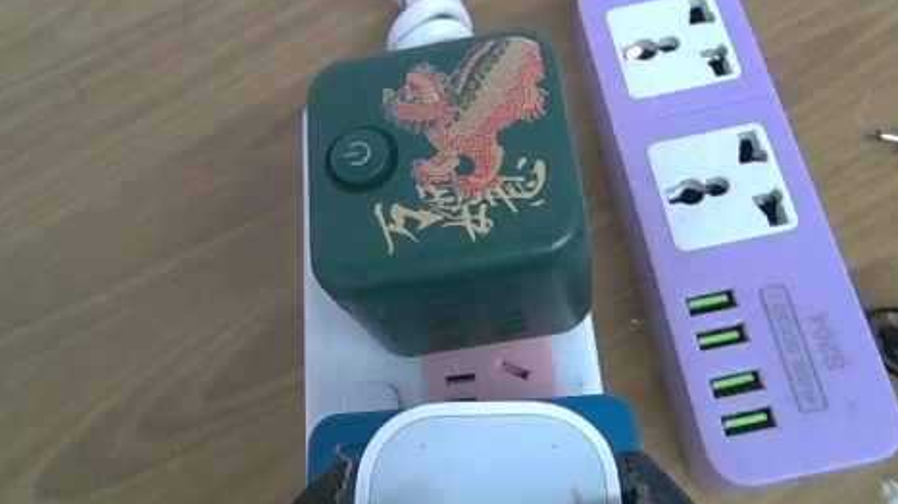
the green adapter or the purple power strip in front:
The green adapter
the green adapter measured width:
5.5cm
